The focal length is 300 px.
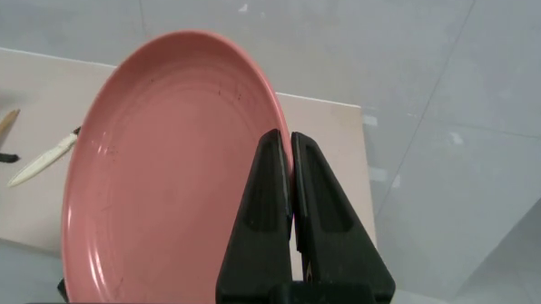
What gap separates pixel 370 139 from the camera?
882mm

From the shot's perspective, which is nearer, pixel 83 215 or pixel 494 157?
pixel 83 215

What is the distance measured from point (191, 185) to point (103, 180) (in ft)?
0.262

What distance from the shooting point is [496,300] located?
3.995 feet

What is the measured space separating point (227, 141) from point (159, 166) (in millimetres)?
59

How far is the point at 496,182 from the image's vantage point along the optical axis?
2.981 feet

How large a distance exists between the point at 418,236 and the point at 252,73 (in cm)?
118.1

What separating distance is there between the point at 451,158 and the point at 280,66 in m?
0.575

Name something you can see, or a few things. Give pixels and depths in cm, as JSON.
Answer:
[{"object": "plate", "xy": [165, 168], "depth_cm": 19.1}]

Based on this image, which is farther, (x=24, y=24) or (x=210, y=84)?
(x=24, y=24)

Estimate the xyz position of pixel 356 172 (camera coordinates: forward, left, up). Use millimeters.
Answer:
(570, -164, -40)

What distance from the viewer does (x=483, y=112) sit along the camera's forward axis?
0.783m

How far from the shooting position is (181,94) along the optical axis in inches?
7.45

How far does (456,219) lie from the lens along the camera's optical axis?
1.028 m

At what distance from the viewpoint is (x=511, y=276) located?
1314 millimetres

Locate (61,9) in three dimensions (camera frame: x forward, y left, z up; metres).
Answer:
(0.794, 0.577, 0.394)

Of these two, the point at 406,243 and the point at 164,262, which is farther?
the point at 406,243

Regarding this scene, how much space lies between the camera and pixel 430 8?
65.3 cm
